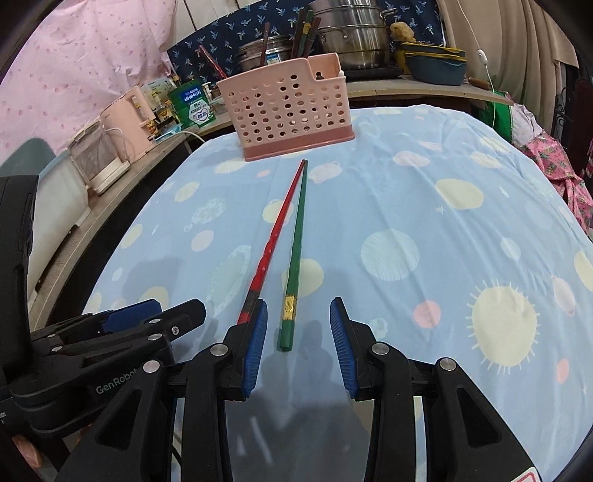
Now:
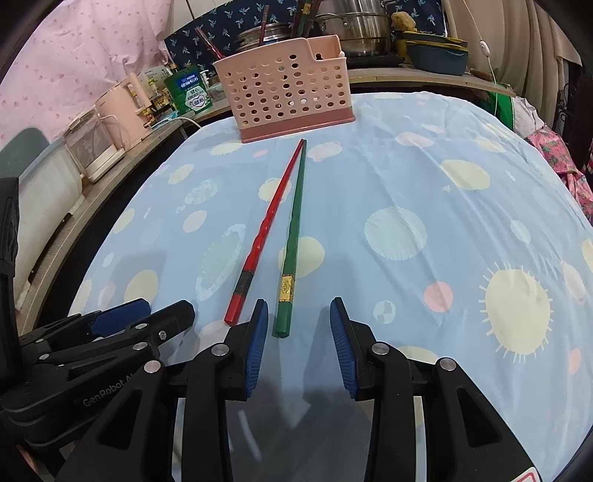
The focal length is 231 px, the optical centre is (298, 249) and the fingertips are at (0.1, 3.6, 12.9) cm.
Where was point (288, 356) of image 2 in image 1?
[291, 369]
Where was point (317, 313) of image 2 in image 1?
[317, 330]
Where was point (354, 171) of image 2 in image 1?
[352, 193]
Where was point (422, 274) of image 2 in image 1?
[413, 293]
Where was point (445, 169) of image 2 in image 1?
[439, 189]
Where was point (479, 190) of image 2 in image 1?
[471, 209]
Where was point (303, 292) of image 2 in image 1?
[305, 311]
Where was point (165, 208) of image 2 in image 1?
[172, 226]
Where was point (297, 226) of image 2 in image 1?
[298, 248]
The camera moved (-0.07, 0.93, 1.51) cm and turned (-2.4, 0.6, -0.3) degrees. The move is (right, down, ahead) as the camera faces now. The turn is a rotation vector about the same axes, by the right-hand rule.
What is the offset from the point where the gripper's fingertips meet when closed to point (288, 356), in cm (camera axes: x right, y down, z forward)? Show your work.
Match in image 1: (291, 369)
Lens distortion: too large to triangulate
Estimated depth ~ 11.8 cm
Right of the camera ~ -0.5 cm
Down from the camera ~ 6.0 cm
Offset = (right, down, depth) - fingertips = (-0.5, 6.0, 11.8) - (0.1, 3.6, 12.9) = (-0.6, 2.4, -1.1) cm
Between the fingers? no
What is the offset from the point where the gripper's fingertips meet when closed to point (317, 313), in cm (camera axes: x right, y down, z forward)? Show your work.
Match in image 1: (317, 330)
Lens distortion: small
Without the rotation = (317, 330) rotated by (2.4, -0.6, 0.3) degrees = (314, 319)
Parallax in y = 319 - 313 = 6 px, too small to triangulate
Estimated depth ~ 13.1 cm
Right of the camera ~ 1.1 cm
Down from the camera ~ 3.8 cm
Offset = (right, down, depth) - fingertips = (1.1, 3.8, 13.1) - (0.1, 3.6, 12.9) = (1.0, 0.2, 0.2) cm
Between the fingers? yes
